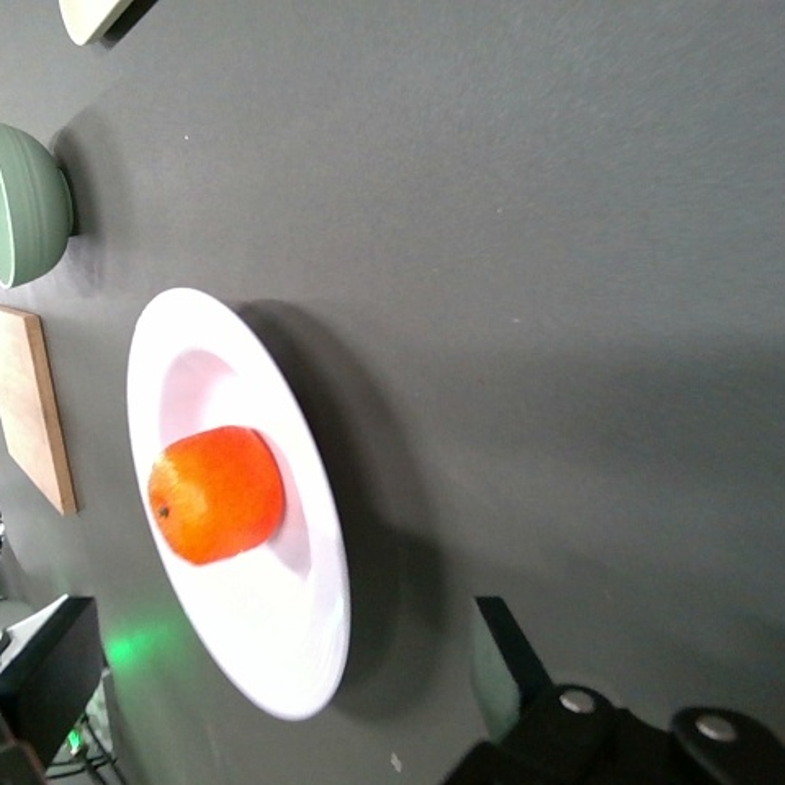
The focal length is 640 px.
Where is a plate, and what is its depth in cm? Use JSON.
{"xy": [260, 653], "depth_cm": 33.0}
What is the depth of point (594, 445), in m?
0.18
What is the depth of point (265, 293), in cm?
30.7
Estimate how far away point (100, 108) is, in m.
0.42
